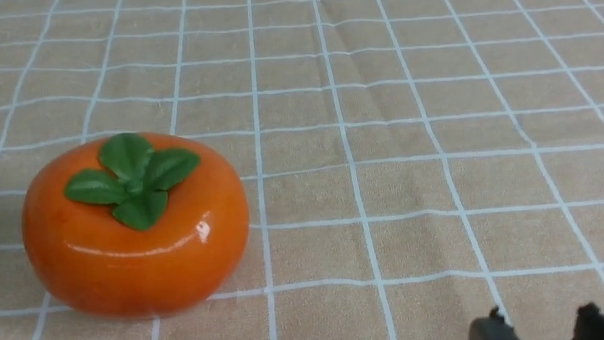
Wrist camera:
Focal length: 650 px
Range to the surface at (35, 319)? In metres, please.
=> Along the camera's viewing axis, the surface at (35, 319) is 0.275m out.
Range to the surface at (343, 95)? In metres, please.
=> Along the camera's viewing axis, the surface at (343, 95) is 0.403m out.
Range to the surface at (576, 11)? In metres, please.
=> Along the camera's viewing axis, the surface at (576, 11) is 0.475m out.
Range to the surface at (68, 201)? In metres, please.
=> Along the camera's viewing axis, the surface at (68, 201) is 0.244m out.
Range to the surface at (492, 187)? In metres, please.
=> Along the camera's viewing axis, the surface at (492, 187) is 0.335m out.
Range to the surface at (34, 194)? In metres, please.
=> Along the camera's viewing axis, the surface at (34, 194) is 0.253m out.
